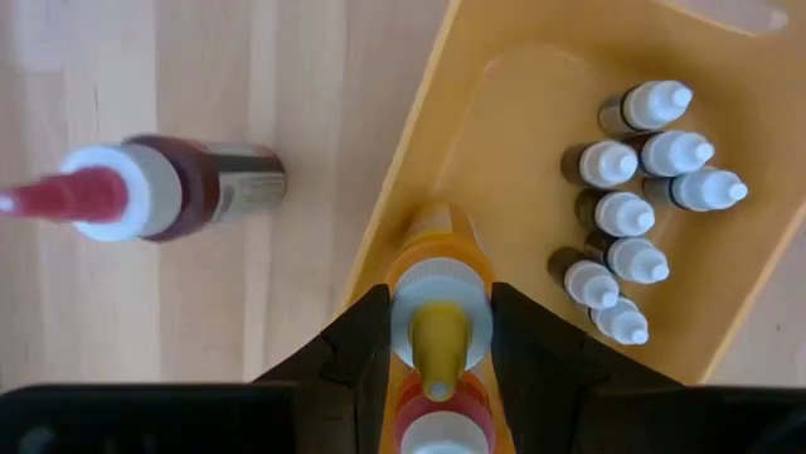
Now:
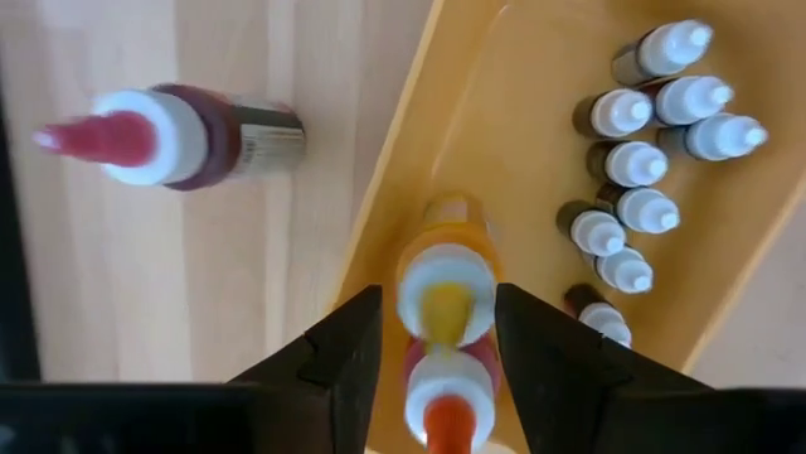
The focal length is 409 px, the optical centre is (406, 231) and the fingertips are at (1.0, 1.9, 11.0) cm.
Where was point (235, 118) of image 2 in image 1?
[212, 166]
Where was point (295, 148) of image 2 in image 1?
[276, 191]
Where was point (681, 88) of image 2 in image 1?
[666, 143]
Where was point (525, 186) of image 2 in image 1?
[516, 231]
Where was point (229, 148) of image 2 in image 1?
[206, 197]
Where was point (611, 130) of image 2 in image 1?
[599, 180]
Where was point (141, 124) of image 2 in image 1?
[111, 179]
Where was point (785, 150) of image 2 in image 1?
[765, 204]
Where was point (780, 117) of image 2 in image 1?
[760, 173]
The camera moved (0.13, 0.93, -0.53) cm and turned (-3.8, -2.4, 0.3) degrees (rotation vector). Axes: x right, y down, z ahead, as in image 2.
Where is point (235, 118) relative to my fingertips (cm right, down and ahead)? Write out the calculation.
Match in image 1: (212, 166)
Lens distortion: small
Corrected for the turn = (212, 166) rotated by (3.8, 2.4, -0.3) degrees = (230, 140)
Disparity in y = 140 - 118 = 22 px
Pixels from centre = 140 - 231 = -91 px
Depth = (focal length · move down - pixels from centre · move ahead) / disparity = (409 · 0.93 - (-91) · (-0.53)) / 22 = (380.37 - 48.23) / 22 = 332.14 / 22 = 15.1 cm
Right of the camera = (x - centre x) · depth / focal length = (235 - 406) · 15.1 / 409 = -6.3 cm
Down from the camera = (y - centre y) · depth / focal length = (118 - 231) · 15.1 / 409 = -4.2 cm
Offset = (right, down, depth) - fingertips = (-6.3, -4.2, 15.1) - (1.0, 1.9, 11.0) = (-7.3, -6.1, 4.1) cm
If I closed now, would that point be between the fingertips? no
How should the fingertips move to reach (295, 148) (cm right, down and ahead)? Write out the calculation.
Match in image 1: (276, 191)
Lens distortion: small
Corrected for the turn = (276, 191) rotated by (3.8, 2.4, -0.3) degrees = (293, 165)
Disparity in y = 165 - 148 = 17 px
Pixels from centre = 165 - 231 = -66 px
Depth = (focal length · move down - pixels from centre · move ahead) / disparity = (409 · 0.93 - (-66) · (-0.53)) / 17 = (380.37 - 34.98) / 17 = 345.39 / 17 = 20.3 cm
Right of the camera = (x - centre x) · depth / focal length = (295 - 406) · 20.3 / 409 = -5.5 cm
Down from the camera = (y - centre y) · depth / focal length = (148 - 231) · 20.3 / 409 = -4.1 cm
Offset = (right, down, depth) - fingertips = (-5.5, -4.1, 20.3) - (1.0, 1.9, 11.0) = (-6.5, -6.0, 9.3) cm
If I closed now, would that point be between the fingertips? no
